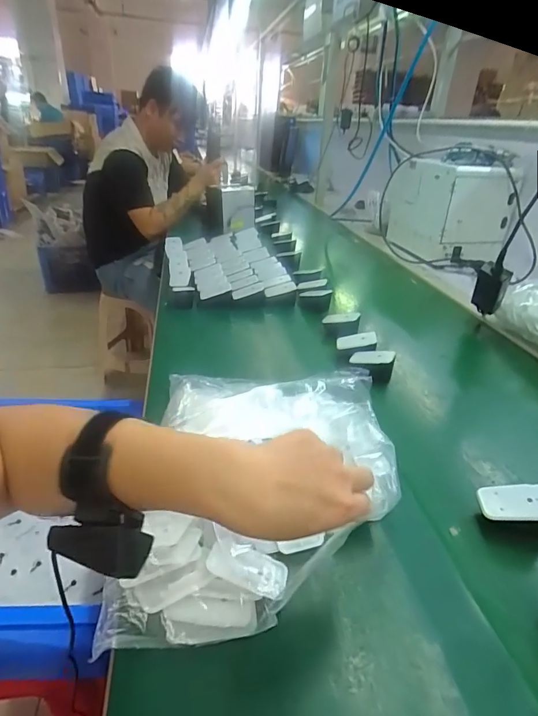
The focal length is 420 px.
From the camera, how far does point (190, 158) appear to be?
244.8 cm

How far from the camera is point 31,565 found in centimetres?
57.8

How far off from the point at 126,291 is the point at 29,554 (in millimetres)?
1055

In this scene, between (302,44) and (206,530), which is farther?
(302,44)

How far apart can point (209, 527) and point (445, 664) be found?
21.5cm

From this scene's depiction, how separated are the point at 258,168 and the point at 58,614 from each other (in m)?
2.516

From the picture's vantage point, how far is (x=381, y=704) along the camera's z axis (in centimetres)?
29.2

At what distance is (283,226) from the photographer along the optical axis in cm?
155.9

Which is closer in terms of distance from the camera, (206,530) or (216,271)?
(206,530)

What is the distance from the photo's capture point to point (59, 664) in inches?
19.42

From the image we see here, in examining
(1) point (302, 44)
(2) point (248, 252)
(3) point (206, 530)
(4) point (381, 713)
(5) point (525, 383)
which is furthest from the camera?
(1) point (302, 44)

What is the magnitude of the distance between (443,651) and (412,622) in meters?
0.027

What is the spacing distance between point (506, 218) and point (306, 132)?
4.498ft

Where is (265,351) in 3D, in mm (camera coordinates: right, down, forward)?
(-6, -12, 790)

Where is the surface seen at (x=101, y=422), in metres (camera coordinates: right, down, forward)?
(-0.115, 0.045, 0.285)

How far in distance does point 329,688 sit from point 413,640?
2.95 inches

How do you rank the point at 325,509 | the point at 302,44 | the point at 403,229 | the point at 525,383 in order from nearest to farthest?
1. the point at 325,509
2. the point at 525,383
3. the point at 403,229
4. the point at 302,44

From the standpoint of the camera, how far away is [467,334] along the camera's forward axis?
2.853ft

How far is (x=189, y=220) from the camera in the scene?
4.564 ft

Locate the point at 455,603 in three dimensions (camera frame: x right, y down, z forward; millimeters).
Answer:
(157, 208, 350)

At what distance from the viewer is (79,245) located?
7.296ft

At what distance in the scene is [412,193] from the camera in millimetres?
1140

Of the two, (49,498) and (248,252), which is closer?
(49,498)
